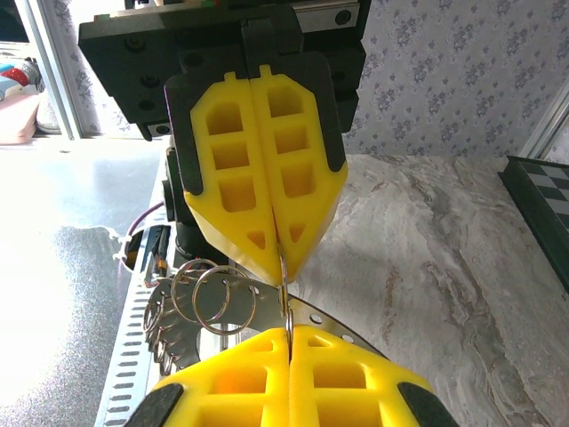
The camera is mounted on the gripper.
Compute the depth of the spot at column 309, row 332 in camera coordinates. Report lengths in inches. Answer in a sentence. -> The z-distance from the camera to the spot at column 309, row 332 is 3.4in.
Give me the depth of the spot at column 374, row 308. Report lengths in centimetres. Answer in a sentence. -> The spot at column 374, row 308 lies at roughly 43.0cm from the camera.
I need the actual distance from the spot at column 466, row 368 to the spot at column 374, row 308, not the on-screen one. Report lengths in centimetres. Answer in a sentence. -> The distance of the spot at column 466, row 368 from the spot at column 374, row 308 is about 11.6cm.
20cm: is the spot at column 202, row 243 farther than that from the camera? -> Yes
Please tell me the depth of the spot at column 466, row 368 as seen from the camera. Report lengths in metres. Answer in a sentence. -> The depth of the spot at column 466, row 368 is 0.380m.
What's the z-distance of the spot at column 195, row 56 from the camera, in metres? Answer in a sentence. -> From where the picture was taken, the spot at column 195, row 56 is about 0.117m away.
